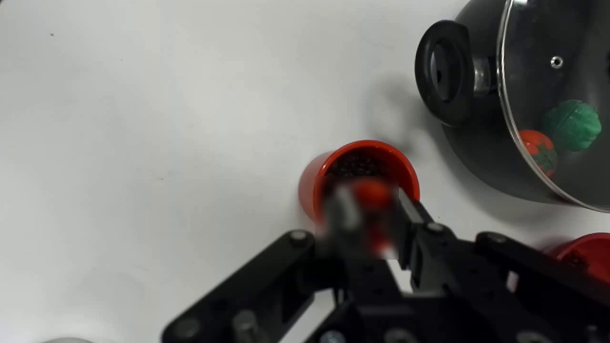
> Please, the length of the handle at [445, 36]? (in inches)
Estimated 3.0 in.
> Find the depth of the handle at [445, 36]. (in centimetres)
It's 26.0 cm away.
